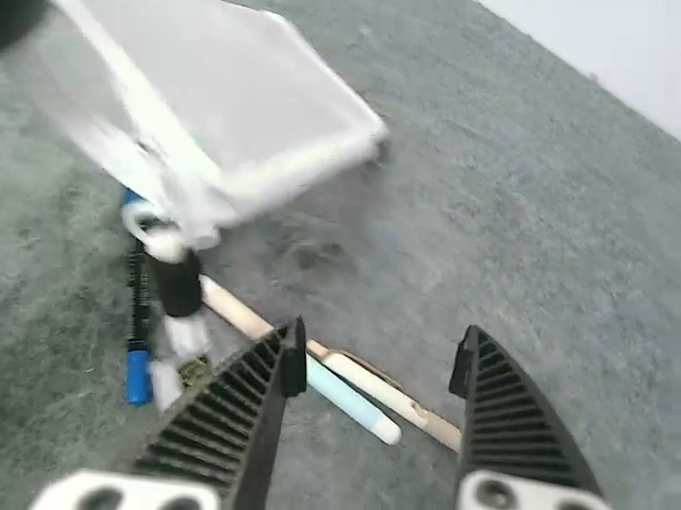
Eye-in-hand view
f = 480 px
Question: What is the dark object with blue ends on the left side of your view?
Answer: It looks like a pen or marker with a black body and blue ends.

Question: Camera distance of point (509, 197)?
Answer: 13.7 inches

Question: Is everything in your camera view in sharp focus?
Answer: No, the image is somewhat soft, and the white object at the upper left is noticeably blurred.

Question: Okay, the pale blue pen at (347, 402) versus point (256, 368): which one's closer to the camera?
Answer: Point (256, 368)

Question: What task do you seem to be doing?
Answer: Probably picking up pens

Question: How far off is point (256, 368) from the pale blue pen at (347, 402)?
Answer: 6.1 inches

